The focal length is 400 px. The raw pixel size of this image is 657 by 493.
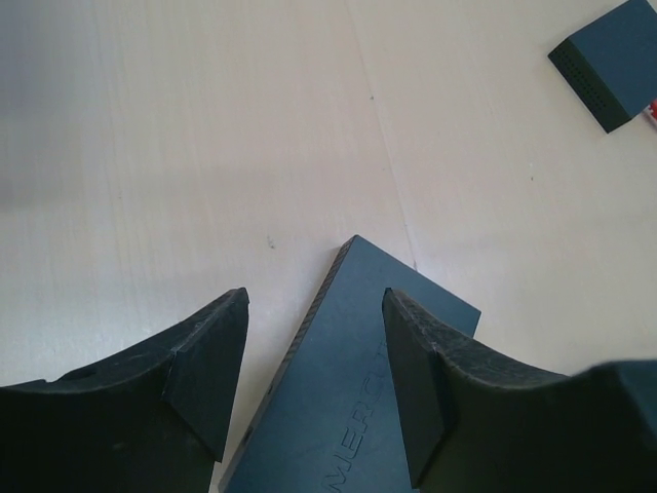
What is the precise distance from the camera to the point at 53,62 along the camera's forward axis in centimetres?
24.3

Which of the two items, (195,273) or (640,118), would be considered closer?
(195,273)

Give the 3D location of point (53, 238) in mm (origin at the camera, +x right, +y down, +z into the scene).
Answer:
(-152, -7, 217)

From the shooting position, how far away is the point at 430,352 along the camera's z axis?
8.5cm

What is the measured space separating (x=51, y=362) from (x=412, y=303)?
18.8cm

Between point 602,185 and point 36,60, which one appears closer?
point 36,60

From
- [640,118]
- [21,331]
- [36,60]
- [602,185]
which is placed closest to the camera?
[21,331]

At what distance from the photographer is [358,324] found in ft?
0.764

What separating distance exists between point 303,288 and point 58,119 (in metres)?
0.177

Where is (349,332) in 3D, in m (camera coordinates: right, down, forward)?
(0.010, 0.046, 0.230)

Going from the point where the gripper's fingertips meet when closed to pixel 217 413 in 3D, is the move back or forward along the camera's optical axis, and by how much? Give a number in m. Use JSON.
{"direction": "back", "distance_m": 0.040}

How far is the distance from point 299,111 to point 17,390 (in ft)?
0.892

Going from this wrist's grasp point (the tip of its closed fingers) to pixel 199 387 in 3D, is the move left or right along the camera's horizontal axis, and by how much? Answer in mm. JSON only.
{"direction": "left", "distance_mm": 26}

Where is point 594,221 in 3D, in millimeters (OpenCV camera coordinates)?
(233, -27, 352)

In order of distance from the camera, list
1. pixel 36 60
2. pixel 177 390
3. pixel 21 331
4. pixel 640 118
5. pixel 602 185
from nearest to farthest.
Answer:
pixel 177 390, pixel 21 331, pixel 36 60, pixel 602 185, pixel 640 118

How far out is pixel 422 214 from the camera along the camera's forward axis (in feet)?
0.974

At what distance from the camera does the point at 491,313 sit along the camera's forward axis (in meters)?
0.292

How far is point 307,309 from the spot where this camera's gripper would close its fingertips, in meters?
0.104

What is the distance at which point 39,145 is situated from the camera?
228 mm

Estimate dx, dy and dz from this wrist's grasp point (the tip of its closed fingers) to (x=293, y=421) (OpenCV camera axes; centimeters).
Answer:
(-1.4, 7.2, 5.8)

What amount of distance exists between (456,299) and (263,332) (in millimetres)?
123

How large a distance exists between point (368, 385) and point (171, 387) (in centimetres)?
16.1

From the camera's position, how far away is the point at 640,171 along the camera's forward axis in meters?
0.391

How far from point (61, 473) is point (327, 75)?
0.302m

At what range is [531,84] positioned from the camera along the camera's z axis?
1.231 ft

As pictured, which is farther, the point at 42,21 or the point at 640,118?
the point at 640,118

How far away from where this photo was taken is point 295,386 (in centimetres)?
21.3
